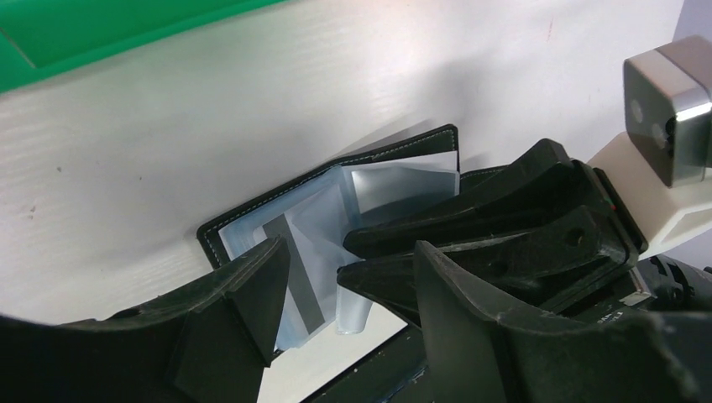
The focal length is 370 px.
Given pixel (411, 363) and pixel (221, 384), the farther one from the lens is pixel (411, 363).
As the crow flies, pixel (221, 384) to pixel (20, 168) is 0.11 m.
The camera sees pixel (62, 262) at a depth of 0.14 m.
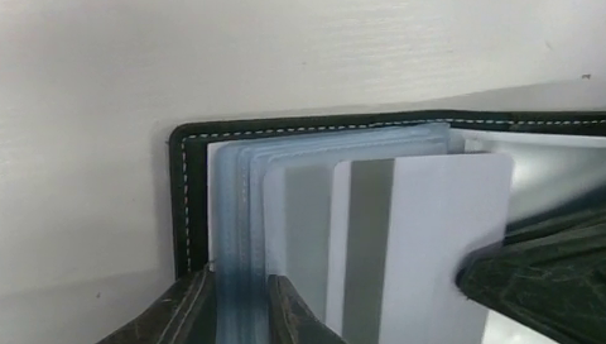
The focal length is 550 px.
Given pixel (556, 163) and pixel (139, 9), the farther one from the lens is pixel (556, 163).
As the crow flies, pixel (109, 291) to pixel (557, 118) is 0.15 m.
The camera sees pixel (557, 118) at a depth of 0.19 m.
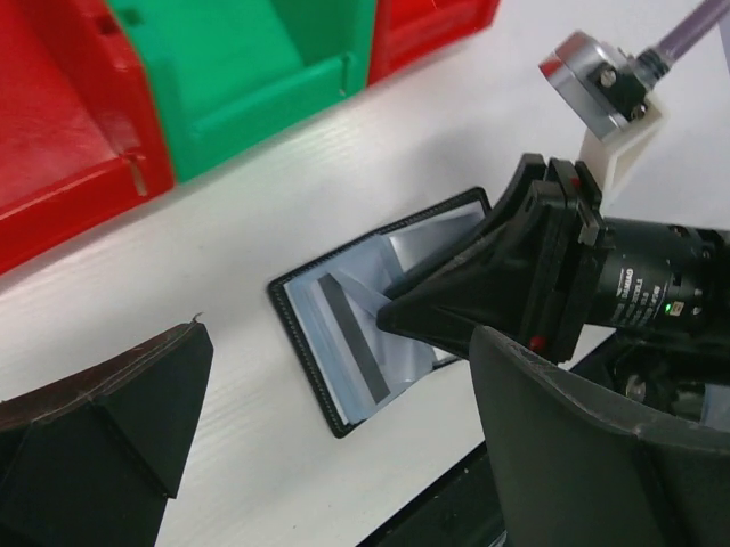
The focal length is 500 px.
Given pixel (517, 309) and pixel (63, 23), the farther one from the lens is pixel (517, 309).
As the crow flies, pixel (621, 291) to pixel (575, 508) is 0.18 m.
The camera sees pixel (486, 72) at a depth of 0.38 m.
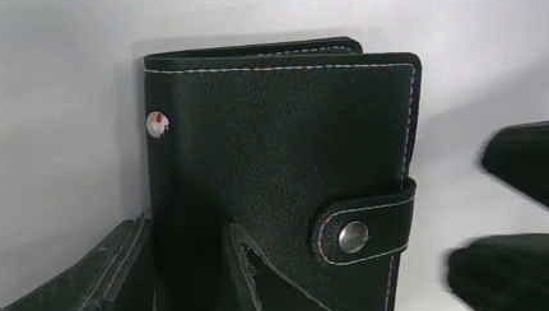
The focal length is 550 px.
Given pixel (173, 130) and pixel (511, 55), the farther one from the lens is pixel (511, 55).
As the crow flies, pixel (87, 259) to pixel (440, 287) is 0.16 m.
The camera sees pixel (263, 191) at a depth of 0.15 m.
